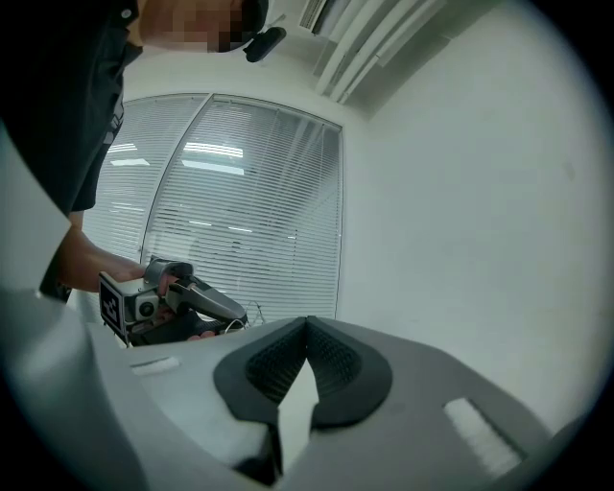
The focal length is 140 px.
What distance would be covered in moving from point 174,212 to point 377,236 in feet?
3.544

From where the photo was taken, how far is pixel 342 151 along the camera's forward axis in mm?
956

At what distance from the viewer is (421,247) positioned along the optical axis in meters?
0.554

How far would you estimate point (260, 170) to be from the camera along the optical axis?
748mm

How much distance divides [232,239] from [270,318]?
428 millimetres

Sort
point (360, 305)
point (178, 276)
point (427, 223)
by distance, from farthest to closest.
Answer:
point (360, 305) > point (427, 223) > point (178, 276)

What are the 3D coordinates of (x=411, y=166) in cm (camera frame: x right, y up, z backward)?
(56.8, 42.0, -64.3)

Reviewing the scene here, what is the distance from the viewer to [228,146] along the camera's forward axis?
69.0 centimetres

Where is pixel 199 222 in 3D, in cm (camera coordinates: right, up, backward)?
(-51.5, 10.0, -59.4)

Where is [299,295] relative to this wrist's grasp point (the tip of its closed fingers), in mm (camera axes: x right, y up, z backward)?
(-33, -224, -626)

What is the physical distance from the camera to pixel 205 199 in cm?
61.6

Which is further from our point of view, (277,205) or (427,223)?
(277,205)

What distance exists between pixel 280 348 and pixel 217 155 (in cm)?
93.6

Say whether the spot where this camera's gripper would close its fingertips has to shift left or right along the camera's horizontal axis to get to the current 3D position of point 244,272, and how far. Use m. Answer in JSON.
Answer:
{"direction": "left", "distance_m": 0.292}

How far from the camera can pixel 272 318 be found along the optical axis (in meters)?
0.659

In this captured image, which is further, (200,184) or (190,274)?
(200,184)

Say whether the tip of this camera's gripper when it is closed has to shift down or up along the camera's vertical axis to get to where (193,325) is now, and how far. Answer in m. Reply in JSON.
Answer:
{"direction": "down", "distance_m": 0.060}

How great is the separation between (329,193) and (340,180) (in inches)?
5.37

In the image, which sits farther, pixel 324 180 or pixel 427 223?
pixel 324 180

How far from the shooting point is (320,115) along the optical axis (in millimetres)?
944

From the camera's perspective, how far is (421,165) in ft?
1.906

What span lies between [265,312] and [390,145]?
126.0cm

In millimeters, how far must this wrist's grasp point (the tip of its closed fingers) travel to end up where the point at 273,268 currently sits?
624

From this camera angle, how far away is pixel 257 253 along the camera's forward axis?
685 mm

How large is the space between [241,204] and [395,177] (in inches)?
34.33

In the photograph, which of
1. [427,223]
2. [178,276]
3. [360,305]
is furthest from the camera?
[360,305]

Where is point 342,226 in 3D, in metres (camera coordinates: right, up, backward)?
(0.219, 0.100, -0.878)
